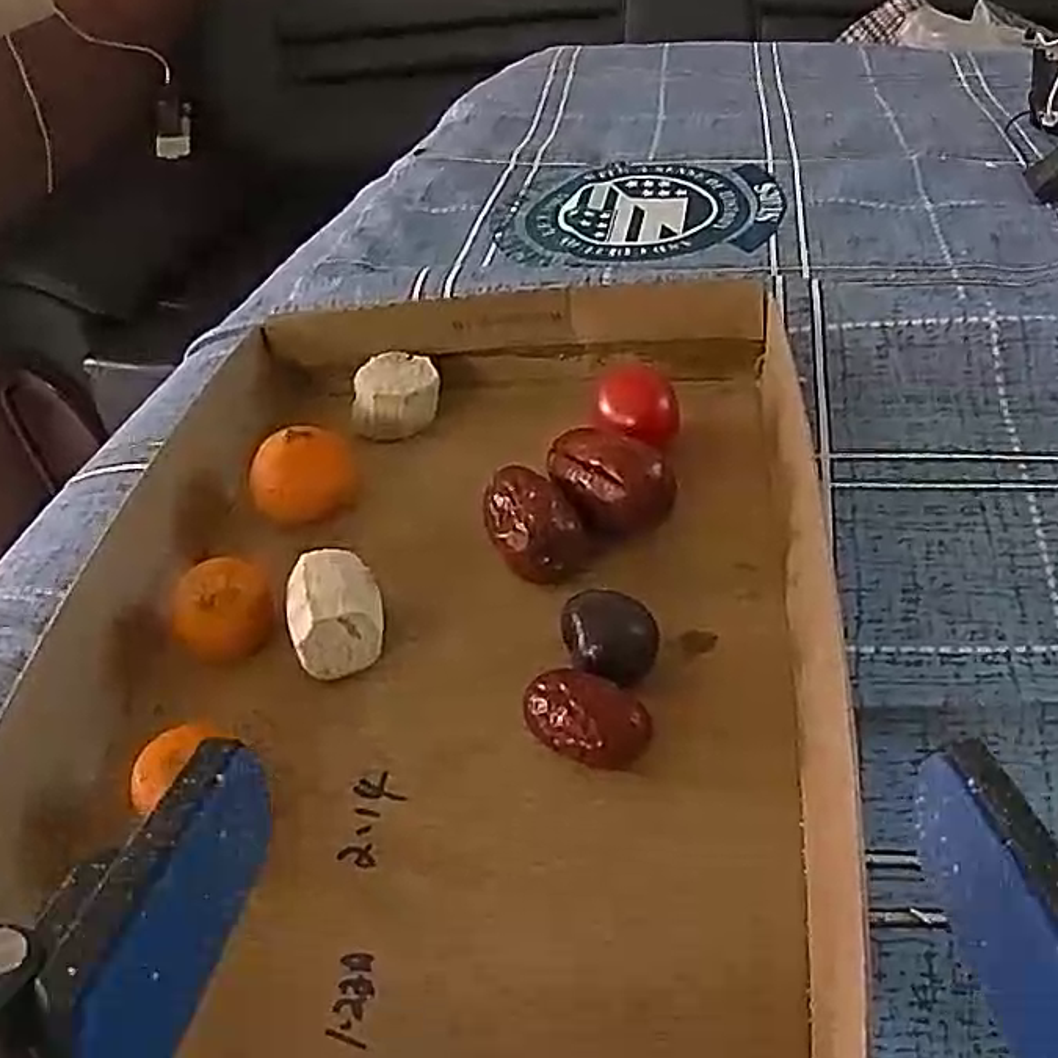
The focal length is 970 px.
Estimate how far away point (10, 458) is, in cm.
146.0
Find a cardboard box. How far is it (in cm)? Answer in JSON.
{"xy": [612, 1027], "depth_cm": 18.1}
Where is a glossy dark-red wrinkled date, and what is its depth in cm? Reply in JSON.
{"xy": [585, 717], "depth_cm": 22.9}
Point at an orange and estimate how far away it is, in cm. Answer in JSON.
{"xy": [298, 469], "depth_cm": 30.8}
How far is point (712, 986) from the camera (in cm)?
18.6
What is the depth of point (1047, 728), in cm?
23.1
